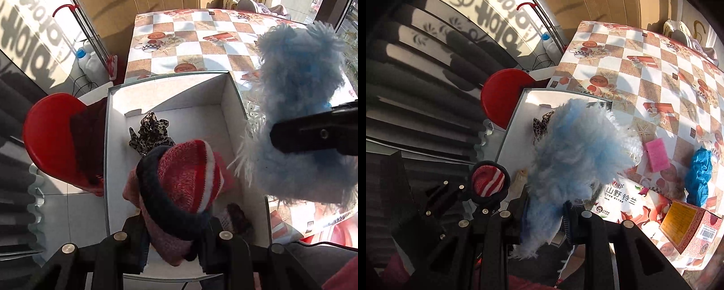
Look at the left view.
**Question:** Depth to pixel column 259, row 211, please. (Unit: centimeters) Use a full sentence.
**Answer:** In this image, the depth of pixel column 259, row 211 is roughly 20.5cm.

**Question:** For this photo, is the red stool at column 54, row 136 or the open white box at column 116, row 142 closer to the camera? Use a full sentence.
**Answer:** Between the red stool at column 54, row 136 and the open white box at column 116, row 142, the one that comes first in depth is the open white box.

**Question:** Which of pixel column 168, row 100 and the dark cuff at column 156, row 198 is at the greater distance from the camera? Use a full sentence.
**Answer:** For pixel column 168, row 100 versus the dark cuff at column 156, row 198, the deeper object is pixel column 168, row 100.

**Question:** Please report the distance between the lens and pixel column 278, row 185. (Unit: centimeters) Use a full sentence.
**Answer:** Seen from the camera, pixel column 278, row 185 lies at a depth of 9.1cm.

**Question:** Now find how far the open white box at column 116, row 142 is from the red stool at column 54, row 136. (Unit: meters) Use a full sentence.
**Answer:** A straight line from the red stool at column 54, row 136 to the open white box at column 116, row 142 would be 0.383m long.

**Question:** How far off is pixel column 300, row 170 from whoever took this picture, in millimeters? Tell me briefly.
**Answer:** The camera is separated from pixel column 300, row 170 by 79mm.

